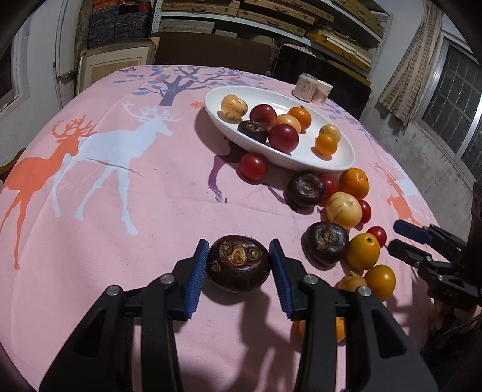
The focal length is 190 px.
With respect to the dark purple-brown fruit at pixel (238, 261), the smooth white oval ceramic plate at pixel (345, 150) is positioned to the right in the frame.
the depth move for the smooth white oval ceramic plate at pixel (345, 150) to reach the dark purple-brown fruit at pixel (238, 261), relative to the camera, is closer
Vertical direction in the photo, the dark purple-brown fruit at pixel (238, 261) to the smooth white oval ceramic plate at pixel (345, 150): up.
